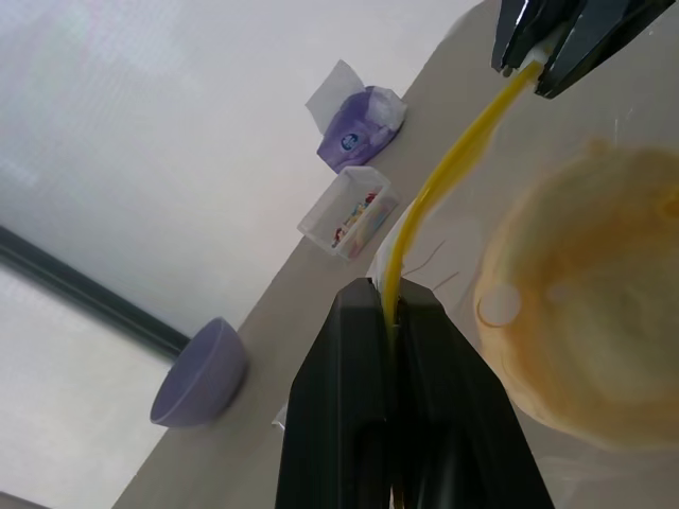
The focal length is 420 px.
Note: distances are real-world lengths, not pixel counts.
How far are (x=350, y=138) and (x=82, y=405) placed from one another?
0.704 m

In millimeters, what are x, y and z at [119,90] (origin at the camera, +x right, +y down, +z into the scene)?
(-386, -292, 724)

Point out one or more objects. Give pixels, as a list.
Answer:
- yellow seal strip [446, 175]

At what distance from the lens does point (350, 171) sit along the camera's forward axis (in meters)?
0.589

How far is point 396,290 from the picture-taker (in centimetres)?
7.9

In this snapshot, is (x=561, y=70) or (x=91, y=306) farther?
(x=91, y=306)

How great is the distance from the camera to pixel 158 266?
809mm

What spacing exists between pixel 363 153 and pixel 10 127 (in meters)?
0.590

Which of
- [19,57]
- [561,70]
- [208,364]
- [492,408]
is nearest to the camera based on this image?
[492,408]

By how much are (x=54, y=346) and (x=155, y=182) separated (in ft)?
1.143

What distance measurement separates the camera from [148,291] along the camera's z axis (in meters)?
0.806

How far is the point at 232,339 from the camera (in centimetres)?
49.0

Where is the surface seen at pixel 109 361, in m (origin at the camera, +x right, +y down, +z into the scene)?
(-0.441, 0.198, 0.793)

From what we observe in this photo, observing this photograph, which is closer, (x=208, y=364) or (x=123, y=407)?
(x=208, y=364)

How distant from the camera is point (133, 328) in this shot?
791 millimetres

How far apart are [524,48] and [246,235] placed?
794 millimetres

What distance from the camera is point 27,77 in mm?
675

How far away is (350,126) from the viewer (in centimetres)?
67.6
